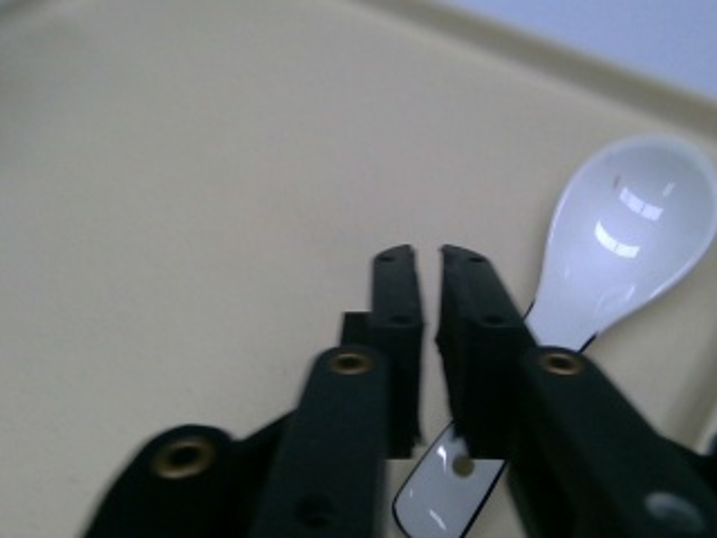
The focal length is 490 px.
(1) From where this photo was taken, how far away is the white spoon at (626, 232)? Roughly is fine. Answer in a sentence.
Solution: The white spoon at (626, 232) appears at a camera distance of 146 mm.
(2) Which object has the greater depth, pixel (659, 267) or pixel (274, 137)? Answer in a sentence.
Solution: Of pixel (659, 267) and pixel (274, 137), the more remote from the camera is pixel (274, 137).
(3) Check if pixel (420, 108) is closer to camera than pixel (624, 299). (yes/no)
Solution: no
